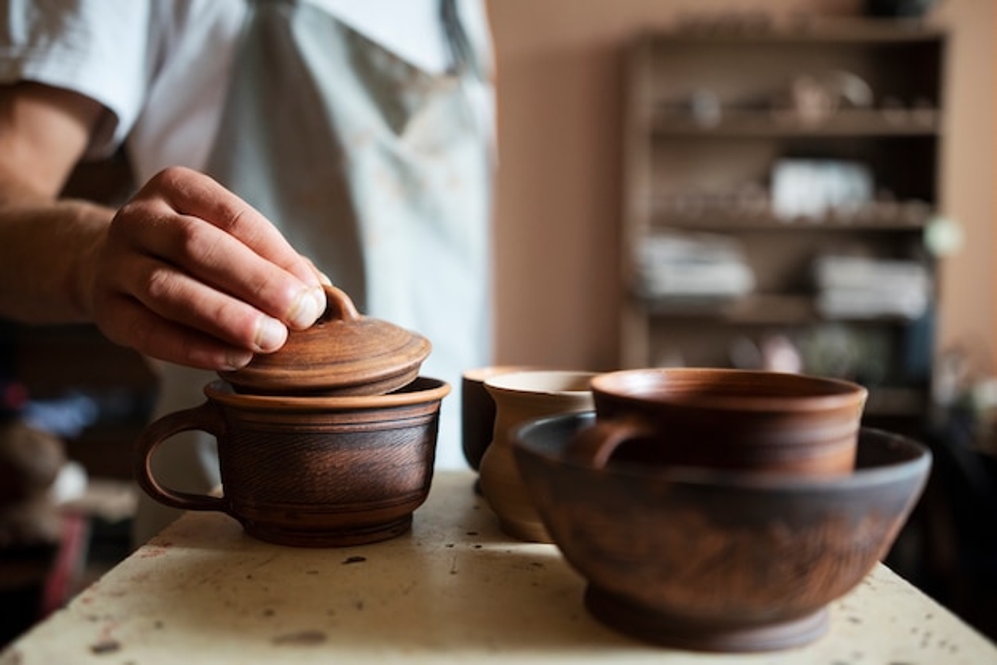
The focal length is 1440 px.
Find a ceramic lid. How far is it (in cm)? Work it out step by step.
Pixel: (336, 357)
Endpoints: (218, 374), (429, 342)
Apparent size = √((429 - 218)² + (374 - 342)²) = 213 px
Real size ≈ 10.3 cm
Distance = focal length × real size / apparent size = 1440 × 10.3 / 213 = 69.6 cm
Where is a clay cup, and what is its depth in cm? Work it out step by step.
Pixel: (311, 460)
Endpoints: (136, 463), (432, 460)
Apparent size = √((432 - 136)² + (463 - 460)²) = 296 px
Real size ≈ 14.4 cm
Distance = focal length × real size / apparent size = 1440 × 14.4 / 296 = 70.1 cm
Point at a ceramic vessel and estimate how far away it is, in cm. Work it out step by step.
Pixel: (719, 536)
Endpoints: (550, 530), (891, 543)
Apparent size = √((891 - 550)² + (543 - 530)²) = 341 px
Real size ≈ 13.7 cm
Distance = focal length × real size / apparent size = 1440 × 13.7 / 341 = 57.9 cm
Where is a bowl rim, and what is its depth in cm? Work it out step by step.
Pixel: (738, 478)
Endpoints: (515, 449), (926, 474)
Apparent size = √((926 - 515)² + (474 - 449)²) = 412 px
Real size ≈ 16.3 cm
Distance = focal length × real size / apparent size = 1440 × 16.3 / 412 = 57.0 cm
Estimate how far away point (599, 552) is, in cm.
59.1
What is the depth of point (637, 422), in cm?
61.4
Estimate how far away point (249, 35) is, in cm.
100.9
